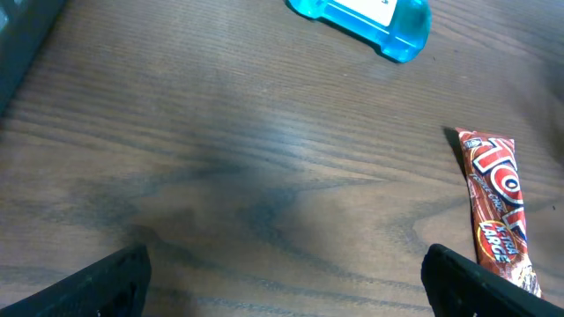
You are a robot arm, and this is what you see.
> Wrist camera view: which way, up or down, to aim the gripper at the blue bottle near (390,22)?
Up.
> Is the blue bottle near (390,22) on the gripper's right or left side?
Right.
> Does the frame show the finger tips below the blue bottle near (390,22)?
Yes.
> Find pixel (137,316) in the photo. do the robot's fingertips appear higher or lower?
Higher.
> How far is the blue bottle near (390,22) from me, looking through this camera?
25.0 centimeters.
